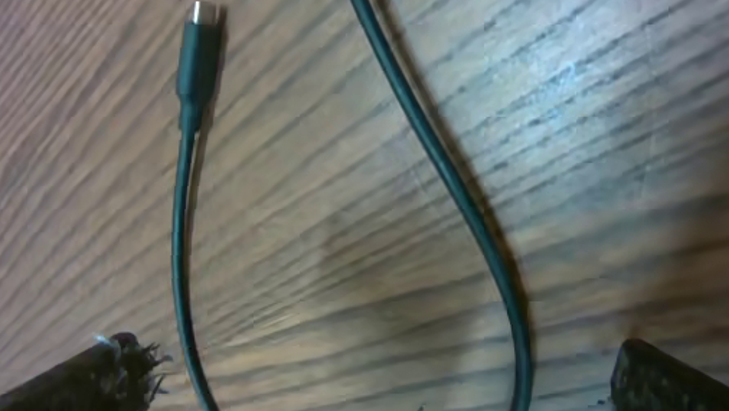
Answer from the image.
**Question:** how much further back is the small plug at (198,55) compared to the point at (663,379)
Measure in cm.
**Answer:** 6.9 cm

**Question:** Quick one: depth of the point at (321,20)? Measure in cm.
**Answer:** 12.9 cm

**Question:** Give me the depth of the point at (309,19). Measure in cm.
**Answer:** 13.1 cm

